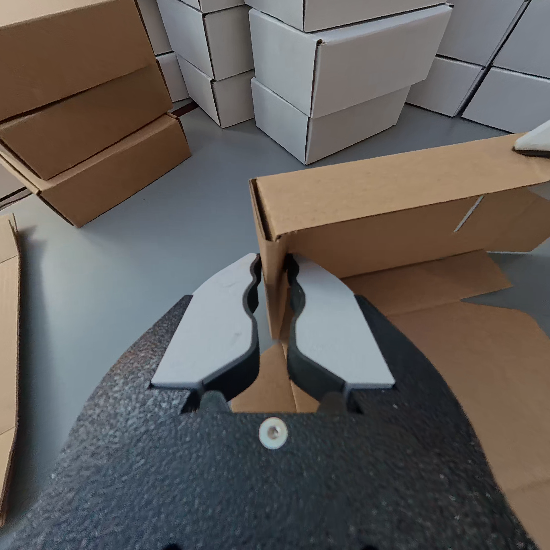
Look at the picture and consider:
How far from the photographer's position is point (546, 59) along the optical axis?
237mm

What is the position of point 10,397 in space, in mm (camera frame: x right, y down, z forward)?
(-165, 76, 144)

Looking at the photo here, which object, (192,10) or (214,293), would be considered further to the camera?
(192,10)

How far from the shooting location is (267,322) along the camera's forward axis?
176 mm

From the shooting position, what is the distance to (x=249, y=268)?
110 mm

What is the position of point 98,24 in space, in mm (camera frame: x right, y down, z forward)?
(-133, -190, 175)

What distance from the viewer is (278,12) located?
0.620 feet

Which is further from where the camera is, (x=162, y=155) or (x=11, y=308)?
(x=162, y=155)

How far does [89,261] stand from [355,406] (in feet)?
0.81

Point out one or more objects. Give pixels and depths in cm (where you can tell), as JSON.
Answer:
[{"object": "grey table", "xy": [133, 267], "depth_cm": 20.5}, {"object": "brown cardboard box", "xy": [387, 214]}]

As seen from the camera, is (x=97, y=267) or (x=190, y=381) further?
(x=97, y=267)

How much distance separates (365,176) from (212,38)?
0.845ft

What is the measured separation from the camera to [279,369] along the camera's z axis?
0.16 meters

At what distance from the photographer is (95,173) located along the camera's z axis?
0.22 m

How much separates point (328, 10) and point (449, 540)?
0.900 feet

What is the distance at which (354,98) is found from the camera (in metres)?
0.22

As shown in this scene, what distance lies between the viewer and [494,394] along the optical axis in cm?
14.7

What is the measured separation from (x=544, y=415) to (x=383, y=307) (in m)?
0.11
